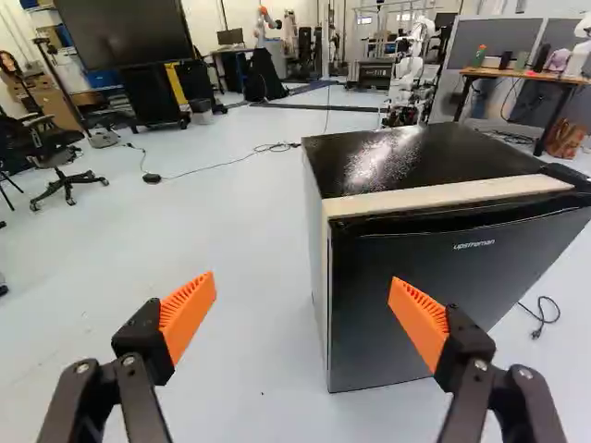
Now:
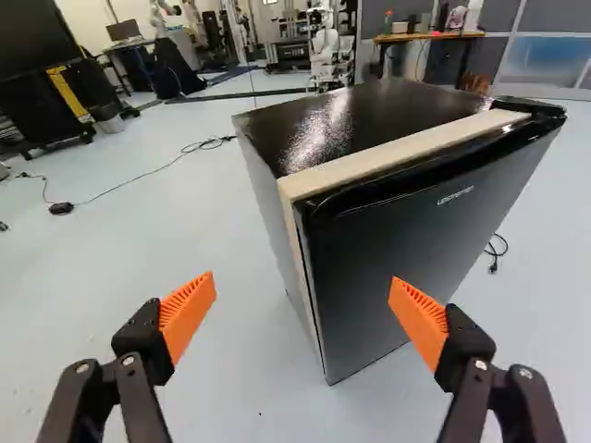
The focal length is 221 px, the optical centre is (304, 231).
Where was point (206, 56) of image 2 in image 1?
[294, 68]
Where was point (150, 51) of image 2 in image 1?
[248, 57]
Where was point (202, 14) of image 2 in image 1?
[299, 29]
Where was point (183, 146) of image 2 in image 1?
[256, 145]
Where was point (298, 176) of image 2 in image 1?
[338, 200]
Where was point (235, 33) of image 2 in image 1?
[324, 49]
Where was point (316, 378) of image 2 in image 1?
[319, 383]
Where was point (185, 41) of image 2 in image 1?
[279, 52]
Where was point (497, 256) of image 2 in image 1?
[544, 323]
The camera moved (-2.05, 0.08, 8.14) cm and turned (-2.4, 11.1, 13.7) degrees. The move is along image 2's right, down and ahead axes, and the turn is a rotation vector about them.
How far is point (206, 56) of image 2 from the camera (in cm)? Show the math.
Same point in image 1: (294, 68)
Lens distortion: small
With the camera's turn undone = (294, 68) rotated by (2.4, -11.1, -13.7) degrees = (206, 58)
Disparity in y = 58 − 56 = 2 px, too small to triangulate
Depth by eye ≈ 574.4 cm
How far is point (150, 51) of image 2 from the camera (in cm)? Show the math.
Same point in image 1: (248, 57)
Lens distortion: too large to triangulate
Depth by eye ≈ 440.4 cm
